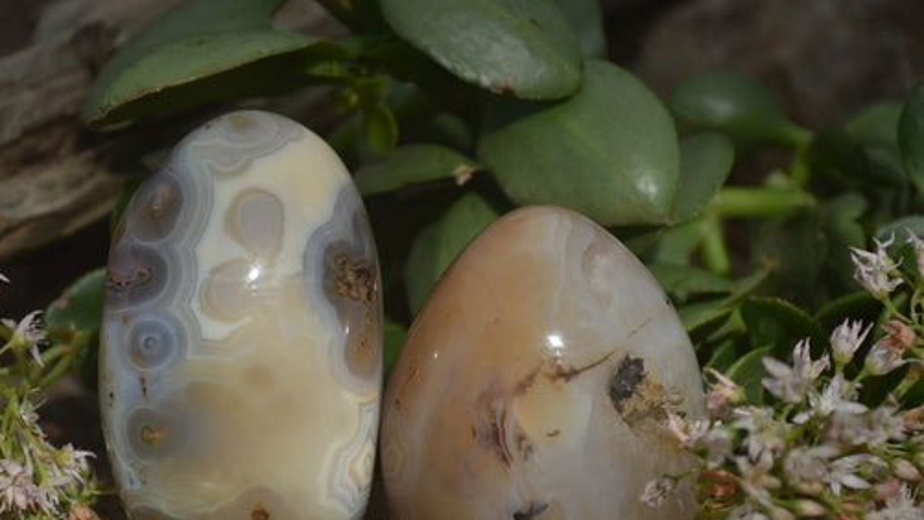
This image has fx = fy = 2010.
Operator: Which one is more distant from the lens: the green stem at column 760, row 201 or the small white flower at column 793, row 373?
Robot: The green stem.
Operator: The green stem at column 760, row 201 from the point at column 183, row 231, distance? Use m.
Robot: 0.190 meters.
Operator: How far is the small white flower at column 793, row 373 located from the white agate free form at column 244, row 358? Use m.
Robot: 0.105 meters.
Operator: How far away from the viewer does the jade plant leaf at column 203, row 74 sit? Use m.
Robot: 0.415 meters.
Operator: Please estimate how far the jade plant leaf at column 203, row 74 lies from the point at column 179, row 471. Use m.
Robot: 0.083 meters.
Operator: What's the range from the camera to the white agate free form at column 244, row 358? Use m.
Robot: 0.391 meters.
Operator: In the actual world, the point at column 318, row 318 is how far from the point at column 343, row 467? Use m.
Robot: 0.031 meters.
